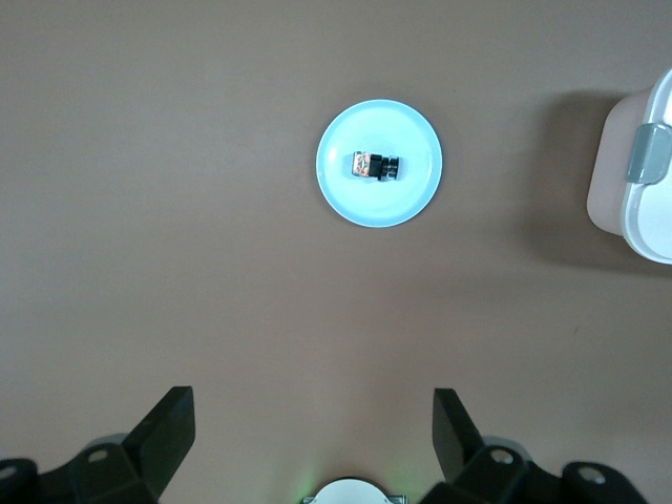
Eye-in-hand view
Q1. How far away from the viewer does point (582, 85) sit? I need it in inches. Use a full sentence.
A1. From the lens, point (582, 85) is about 22.9in away.

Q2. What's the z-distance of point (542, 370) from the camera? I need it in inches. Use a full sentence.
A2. The depth of point (542, 370) is 26.3in.

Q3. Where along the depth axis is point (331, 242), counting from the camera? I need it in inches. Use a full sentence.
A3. In camera coordinates, point (331, 242) has a depth of 25.5in.

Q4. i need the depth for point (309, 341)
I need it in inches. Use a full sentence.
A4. The estimated depth of point (309, 341) from the camera is 26.9in.

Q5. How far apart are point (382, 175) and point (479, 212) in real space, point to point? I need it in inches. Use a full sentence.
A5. The Euclidean distance from point (382, 175) to point (479, 212) measures 6.4in.

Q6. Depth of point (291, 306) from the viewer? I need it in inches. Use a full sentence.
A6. Point (291, 306) appears at a camera distance of 26.5in.

